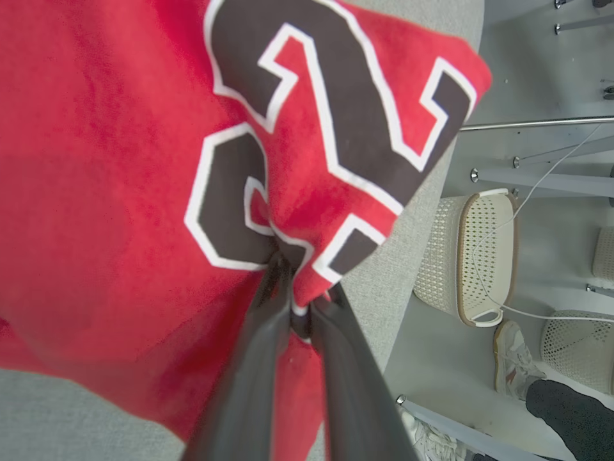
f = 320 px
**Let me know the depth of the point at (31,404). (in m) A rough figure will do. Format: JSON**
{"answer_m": 0.12}

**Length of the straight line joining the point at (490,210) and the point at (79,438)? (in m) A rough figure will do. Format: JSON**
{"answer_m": 0.95}

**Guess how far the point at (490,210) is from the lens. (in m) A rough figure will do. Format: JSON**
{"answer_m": 0.86}

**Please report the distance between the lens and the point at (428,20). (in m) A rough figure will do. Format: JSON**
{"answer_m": 0.22}

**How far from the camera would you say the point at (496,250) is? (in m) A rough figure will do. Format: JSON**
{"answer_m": 0.87}

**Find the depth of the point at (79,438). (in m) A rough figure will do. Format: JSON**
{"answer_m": 0.13}

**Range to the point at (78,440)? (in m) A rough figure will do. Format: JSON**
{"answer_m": 0.13}

